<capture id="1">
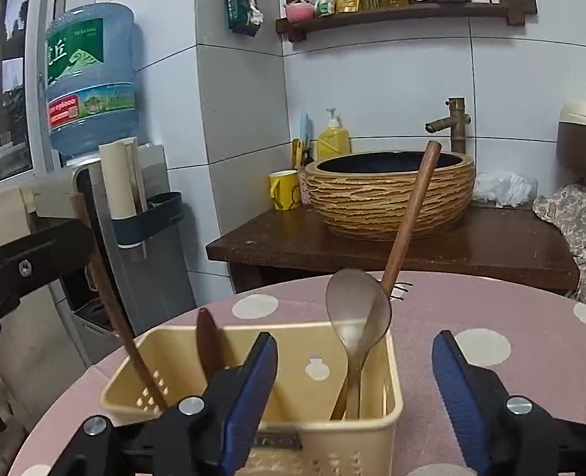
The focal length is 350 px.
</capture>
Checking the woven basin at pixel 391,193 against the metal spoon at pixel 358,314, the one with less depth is the metal spoon.
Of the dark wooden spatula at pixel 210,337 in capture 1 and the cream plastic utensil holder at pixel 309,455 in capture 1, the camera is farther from the dark wooden spatula.
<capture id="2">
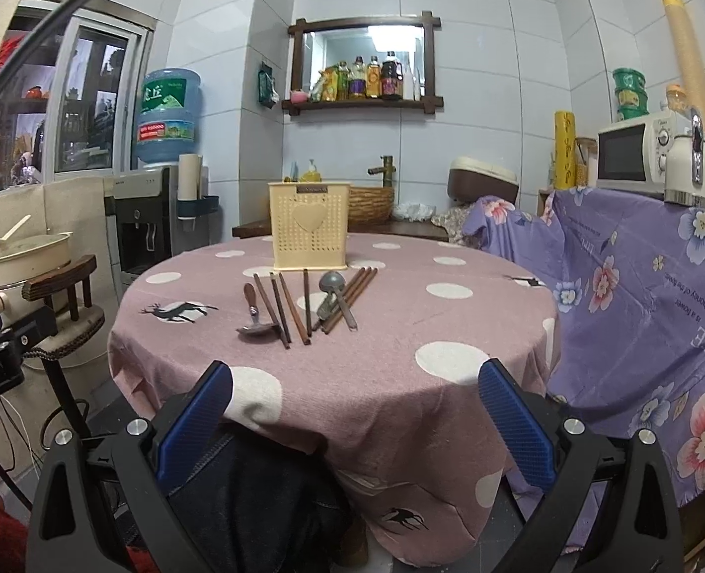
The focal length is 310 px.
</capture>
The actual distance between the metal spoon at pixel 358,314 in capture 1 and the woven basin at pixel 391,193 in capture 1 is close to 479 millimeters.
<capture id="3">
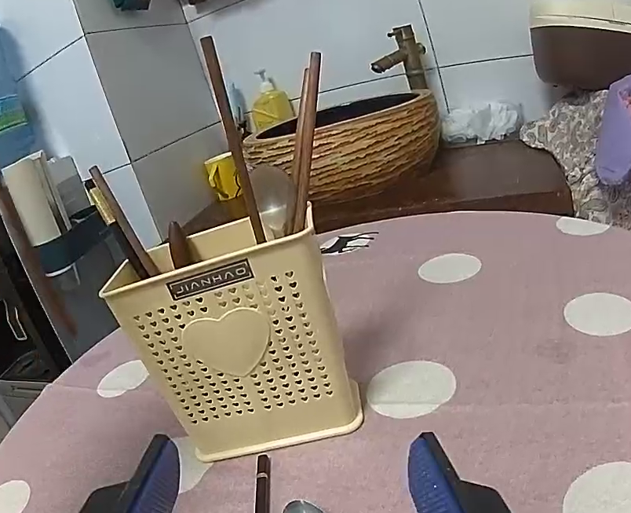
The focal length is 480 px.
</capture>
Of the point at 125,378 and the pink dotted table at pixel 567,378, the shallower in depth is the pink dotted table at pixel 567,378.
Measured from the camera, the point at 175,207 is 1061 millimeters away.
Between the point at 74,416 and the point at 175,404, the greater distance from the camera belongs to the point at 74,416.
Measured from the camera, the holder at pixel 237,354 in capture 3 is 305 millimeters away.
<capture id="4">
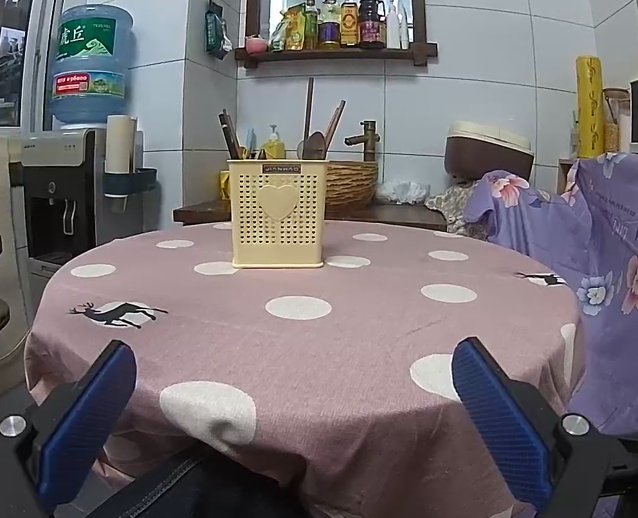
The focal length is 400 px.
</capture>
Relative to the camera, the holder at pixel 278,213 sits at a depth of 553 millimeters.
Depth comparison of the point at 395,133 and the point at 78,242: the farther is the point at 395,133.
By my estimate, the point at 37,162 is 958 millimeters from the camera.
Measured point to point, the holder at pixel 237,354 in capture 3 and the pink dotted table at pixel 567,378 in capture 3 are 239 millimeters apart.
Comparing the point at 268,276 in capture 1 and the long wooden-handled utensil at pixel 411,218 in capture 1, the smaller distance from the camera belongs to the long wooden-handled utensil at pixel 411,218 in capture 1.
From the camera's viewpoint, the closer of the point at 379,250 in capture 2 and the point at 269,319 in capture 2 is the point at 269,319 in capture 2.
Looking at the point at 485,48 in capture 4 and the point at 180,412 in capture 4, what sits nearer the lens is the point at 180,412 in capture 4.
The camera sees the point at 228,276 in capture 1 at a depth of 923 millimeters.
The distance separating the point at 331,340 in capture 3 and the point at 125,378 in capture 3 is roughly 305 millimeters.
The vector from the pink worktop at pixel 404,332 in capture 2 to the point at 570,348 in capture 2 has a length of 715 millimeters.
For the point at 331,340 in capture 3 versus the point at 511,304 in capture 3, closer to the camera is the point at 331,340 in capture 3.
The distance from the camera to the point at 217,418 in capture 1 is 77 millimeters.
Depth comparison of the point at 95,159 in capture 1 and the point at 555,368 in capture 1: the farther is the point at 95,159 in capture 1.
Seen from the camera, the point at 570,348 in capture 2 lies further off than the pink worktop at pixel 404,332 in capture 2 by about 395 millimeters.
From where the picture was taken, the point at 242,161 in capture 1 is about 934 millimeters away.
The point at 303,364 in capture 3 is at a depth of 313 millimeters.
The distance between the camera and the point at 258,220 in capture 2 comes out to 1279 millimeters.
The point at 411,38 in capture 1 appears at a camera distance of 843 millimeters.
